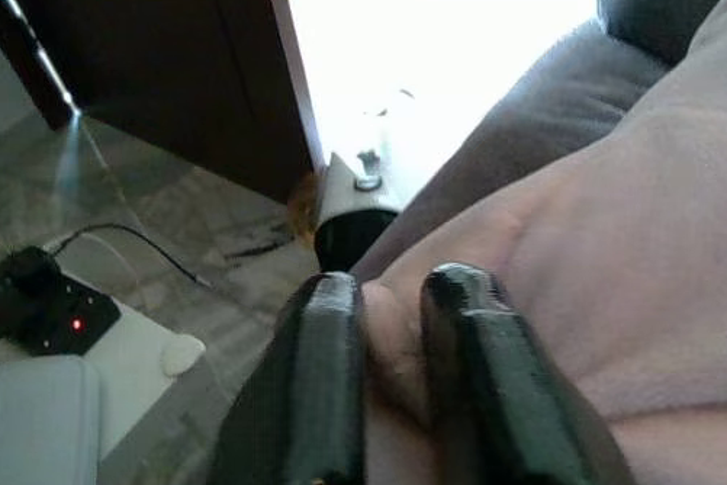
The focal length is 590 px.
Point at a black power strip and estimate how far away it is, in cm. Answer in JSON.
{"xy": [5, 294], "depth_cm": 69.3}
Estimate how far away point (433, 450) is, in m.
0.085
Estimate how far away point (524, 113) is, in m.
0.454
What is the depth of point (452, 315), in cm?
7.8
